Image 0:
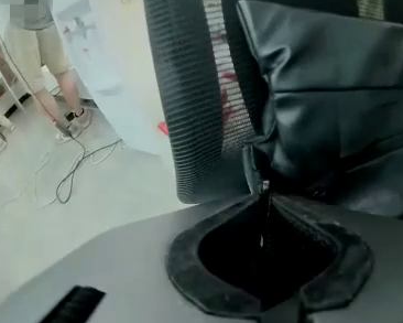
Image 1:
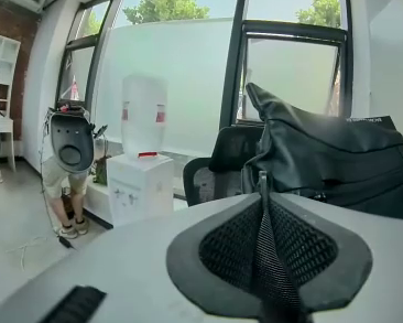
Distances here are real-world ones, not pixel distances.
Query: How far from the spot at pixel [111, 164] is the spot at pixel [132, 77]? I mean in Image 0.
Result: My estimate is 60 cm.
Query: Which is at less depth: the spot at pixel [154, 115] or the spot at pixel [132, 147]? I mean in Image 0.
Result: The spot at pixel [154, 115] is closer to the camera.
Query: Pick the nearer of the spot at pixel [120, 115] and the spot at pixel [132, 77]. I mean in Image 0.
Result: The nearer one is the spot at pixel [132, 77].
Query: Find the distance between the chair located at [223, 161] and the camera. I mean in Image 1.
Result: The camera is 60 cm from the chair located at [223, 161].
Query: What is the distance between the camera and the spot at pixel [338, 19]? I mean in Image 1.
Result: The depth is 68 cm.
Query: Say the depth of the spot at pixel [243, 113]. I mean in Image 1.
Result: That's 138 cm.
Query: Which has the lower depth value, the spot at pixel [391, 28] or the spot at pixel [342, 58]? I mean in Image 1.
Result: It's the spot at pixel [391, 28].
